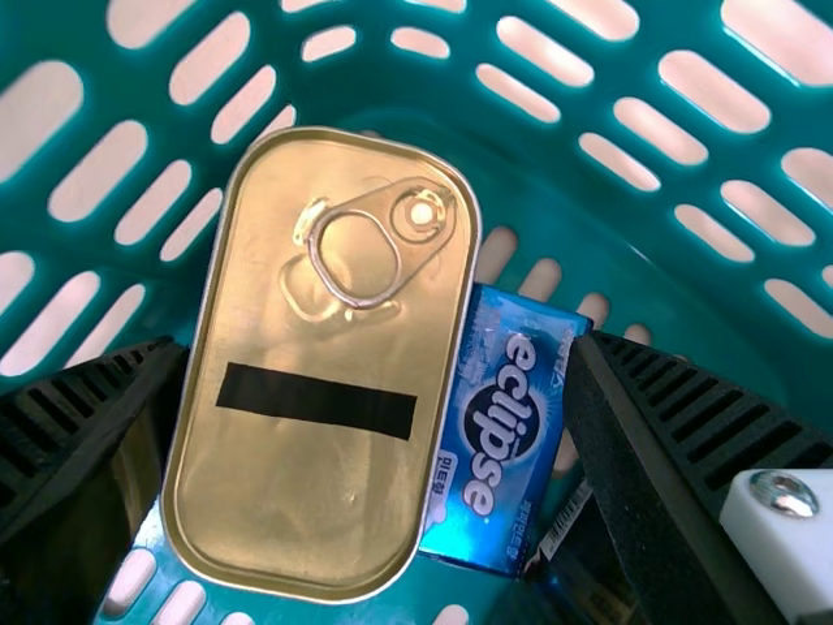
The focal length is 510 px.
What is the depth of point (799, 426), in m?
0.078
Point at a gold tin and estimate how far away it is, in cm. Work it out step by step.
Location: (311, 482)
Opposite edges: (273, 592), (370, 138)
Size in pixels = sqrt((370 - 273)**2 + (592 - 138)**2) = 464 px
Real size ~ 10.1 cm
Depth = focal length * real size / size in pixels = 510 * 10.1 / 464 = 11.1 cm
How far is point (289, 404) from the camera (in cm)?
11.1
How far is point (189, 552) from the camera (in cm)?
10.8
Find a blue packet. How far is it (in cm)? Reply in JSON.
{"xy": [503, 430], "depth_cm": 14.0}
